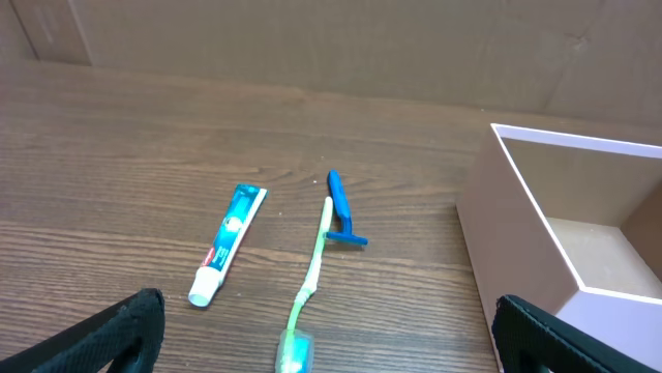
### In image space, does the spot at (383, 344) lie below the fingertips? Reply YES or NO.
YES.

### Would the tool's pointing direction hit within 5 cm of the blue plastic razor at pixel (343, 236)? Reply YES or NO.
NO

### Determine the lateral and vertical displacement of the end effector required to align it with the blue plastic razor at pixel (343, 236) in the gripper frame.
The alignment correction needed for the blue plastic razor at pixel (343, 236) in the gripper's frame is 1.0 cm right and 10.7 cm down.

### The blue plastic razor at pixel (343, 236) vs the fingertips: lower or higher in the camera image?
The blue plastic razor at pixel (343, 236) is higher in the camera image.

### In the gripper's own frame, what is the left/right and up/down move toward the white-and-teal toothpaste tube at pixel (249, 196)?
Move the gripper 8.5 cm left and 8.6 cm down.

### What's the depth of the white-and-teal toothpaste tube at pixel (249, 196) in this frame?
34.3 cm.

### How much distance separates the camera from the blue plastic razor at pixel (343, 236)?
I'd estimate 31.4 cm.

